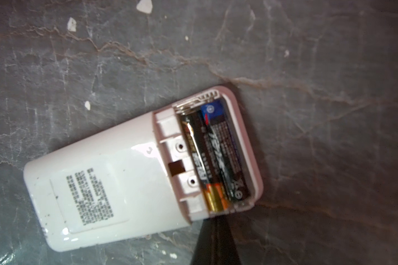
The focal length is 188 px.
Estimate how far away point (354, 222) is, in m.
0.082
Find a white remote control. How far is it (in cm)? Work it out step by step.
Location: (110, 182)
Opposite edges: (124, 122), (163, 231)
Size in pixels = √((163 - 124)² + (231 - 122)²) = 116 px
Actual size ≈ 5.2 cm
Depth = focal length × actual size / size in pixels = 188 × 5.2 / 116 = 8.4 cm
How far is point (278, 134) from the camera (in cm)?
8.6
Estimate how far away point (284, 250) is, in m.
0.091
